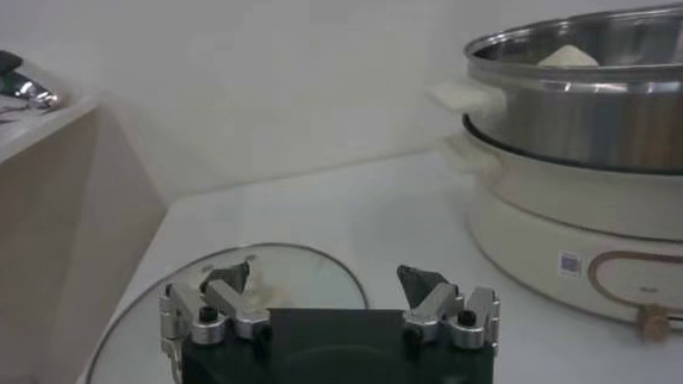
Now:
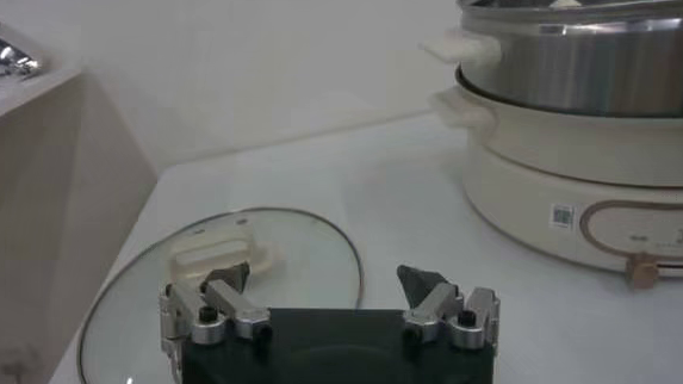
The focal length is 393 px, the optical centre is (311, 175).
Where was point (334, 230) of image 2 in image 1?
[341, 269]
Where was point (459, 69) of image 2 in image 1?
[466, 116]
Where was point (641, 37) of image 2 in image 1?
[643, 98]
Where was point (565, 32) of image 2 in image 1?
[568, 89]
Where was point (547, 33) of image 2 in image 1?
[550, 89]
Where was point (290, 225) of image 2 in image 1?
[297, 263]
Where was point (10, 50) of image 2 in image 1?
[30, 85]
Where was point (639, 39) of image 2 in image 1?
[640, 100]
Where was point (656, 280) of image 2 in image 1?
[668, 333]
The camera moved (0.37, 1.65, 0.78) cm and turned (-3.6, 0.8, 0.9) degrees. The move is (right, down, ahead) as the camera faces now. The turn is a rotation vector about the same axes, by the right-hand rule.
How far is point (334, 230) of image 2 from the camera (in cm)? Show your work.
Match in image 1: (341, 269)
Lens distortion: small
With the camera's turn undone = (341, 269) rotated by (3.6, -0.8, -0.9) degrees = (336, 243)
Shift in y = 243 - 230 = 13 px
Pixels from centre = 243 - 175 = 68 px
Depth = (focal length * move down - pixels from centre * move ahead) / shift = (393 * 1.65 - 68 * 0.78) / 13 = (648.45 - 53.04) / 13 = 595.41 / 13 = 45.8 cm
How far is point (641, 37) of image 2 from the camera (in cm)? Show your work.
Match in image 1: (643, 98)
Lens distortion: small
With the camera's turn undone = (643, 98) rotated by (3.6, -0.8, -0.9) degrees = (637, 68)
Shift in y = 68 - 37 = 31 px
Pixels from centre = 68 - 175 = -107 px
Depth = (focal length * move down - pixels from centre * move ahead) / shift = (393 * 1.65 - (-107) * 0.78) / 31 = (648.45 - (-83.46)) / 31 = 731.91 / 31 = 23.6 cm
